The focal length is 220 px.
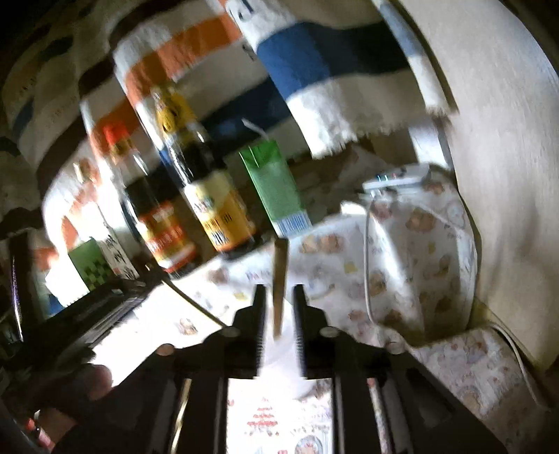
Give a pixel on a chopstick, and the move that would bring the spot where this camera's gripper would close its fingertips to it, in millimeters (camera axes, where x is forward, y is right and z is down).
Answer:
(281, 265), offset (-7, 0, -19)

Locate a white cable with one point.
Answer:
[366, 265]

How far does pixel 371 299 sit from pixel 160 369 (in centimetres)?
25.6

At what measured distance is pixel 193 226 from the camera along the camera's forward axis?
30.7 cm

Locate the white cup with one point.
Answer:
(283, 353)

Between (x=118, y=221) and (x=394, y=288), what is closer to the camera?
(x=394, y=288)

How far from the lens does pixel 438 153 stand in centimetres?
19.7

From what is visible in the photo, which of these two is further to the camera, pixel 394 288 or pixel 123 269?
pixel 123 269

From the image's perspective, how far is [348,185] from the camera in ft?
0.959

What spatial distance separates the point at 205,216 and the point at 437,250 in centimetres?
29.7

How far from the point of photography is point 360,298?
0.249 meters

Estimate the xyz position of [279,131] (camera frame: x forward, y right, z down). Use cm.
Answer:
(25.4, 0.0, -13.3)

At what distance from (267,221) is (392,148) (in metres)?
0.225

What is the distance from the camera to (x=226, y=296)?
25.2cm

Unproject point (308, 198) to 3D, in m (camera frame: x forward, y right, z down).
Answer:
(0.305, 0.042, -0.052)

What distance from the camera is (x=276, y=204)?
9.20 inches

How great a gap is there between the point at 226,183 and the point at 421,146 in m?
0.261

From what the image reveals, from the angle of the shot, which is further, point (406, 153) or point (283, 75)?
point (406, 153)

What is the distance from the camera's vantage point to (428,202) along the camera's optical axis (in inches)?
7.68

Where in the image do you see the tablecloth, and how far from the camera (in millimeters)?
(412, 244), 221 millimeters

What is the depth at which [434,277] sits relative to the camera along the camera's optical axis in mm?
242
